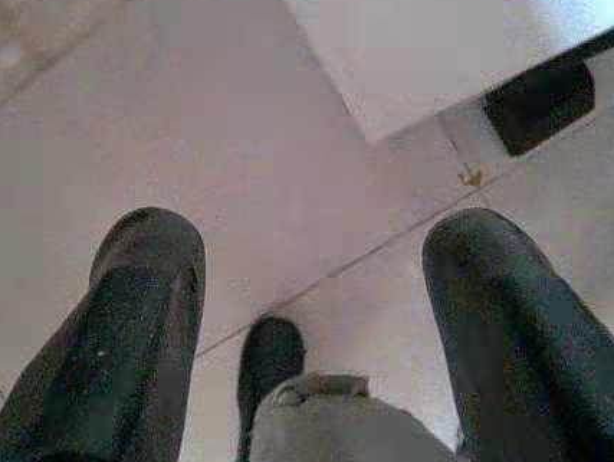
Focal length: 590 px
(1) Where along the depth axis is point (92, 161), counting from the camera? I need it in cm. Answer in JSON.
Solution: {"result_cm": 62.4}
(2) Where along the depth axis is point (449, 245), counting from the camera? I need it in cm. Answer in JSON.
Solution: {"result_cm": 9.8}
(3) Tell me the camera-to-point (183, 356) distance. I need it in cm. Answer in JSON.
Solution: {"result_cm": 8.5}
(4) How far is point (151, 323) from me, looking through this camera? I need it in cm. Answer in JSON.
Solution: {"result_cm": 6.8}
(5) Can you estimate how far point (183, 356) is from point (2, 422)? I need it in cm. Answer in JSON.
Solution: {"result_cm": 2.9}
